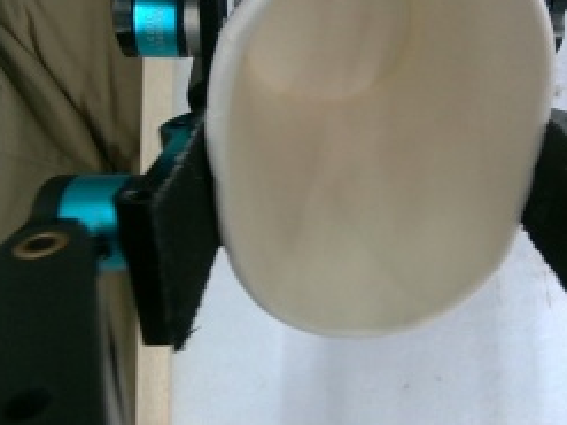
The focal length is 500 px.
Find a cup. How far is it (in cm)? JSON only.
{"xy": [377, 90], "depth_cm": 15.7}
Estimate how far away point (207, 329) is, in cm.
20.8
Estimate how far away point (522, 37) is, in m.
0.095
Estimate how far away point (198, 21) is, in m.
0.114
